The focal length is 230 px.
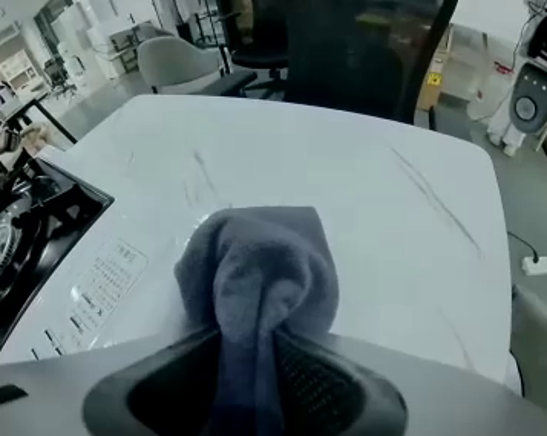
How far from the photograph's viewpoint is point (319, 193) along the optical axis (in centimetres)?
23.9

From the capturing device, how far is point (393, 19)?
0.481m

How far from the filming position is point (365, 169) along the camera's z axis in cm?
25.4

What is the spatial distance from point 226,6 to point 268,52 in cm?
194.9

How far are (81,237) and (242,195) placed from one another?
15.9cm

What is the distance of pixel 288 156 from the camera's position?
10.87 inches

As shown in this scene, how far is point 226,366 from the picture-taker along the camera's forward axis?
0.296 feet

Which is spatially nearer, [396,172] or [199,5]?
[396,172]

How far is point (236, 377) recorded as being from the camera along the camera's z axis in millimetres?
90

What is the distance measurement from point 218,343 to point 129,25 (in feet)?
15.174

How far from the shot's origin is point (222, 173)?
0.270m

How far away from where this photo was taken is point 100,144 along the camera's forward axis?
358 mm

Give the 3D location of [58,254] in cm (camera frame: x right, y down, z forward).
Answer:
(-14.3, 2.6, 11.8)

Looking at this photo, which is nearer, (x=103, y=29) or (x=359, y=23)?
(x=359, y=23)

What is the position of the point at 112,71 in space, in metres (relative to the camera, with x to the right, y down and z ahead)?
(-2.680, -2.512, 2.979)

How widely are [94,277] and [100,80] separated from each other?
5.019 m

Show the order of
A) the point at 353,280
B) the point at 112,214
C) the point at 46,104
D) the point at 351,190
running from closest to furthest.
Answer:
the point at 112,214
the point at 353,280
the point at 351,190
the point at 46,104

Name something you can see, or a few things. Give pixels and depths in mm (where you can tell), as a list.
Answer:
- dark grey-blue cloth (255, 276): 101 mm
- stove (20, 253)
